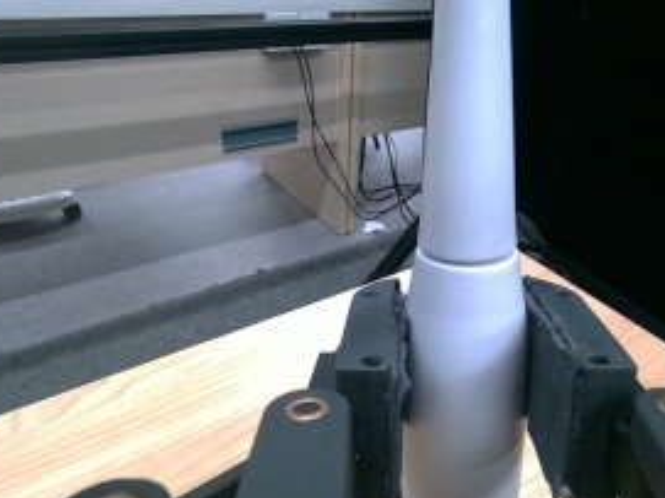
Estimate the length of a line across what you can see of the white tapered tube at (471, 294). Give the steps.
True span ~ 1.9 cm
Endpoints: (410, 292), (521, 296)
Span in pixels = sqrt((521 - 410)**2 + (296 - 292)**2) = 111 px
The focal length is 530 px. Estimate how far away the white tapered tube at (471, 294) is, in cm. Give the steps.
Depth = focal length * true span / span in pixels = 530 * 1.9 / 111 = 9.1 cm
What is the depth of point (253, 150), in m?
1.396
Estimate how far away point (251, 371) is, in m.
0.420
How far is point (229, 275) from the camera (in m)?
1.490
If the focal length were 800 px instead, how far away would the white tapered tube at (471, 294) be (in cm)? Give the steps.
Depth = focal length * true span / span in pixels = 800 * 1.9 / 111 = 13.7 cm
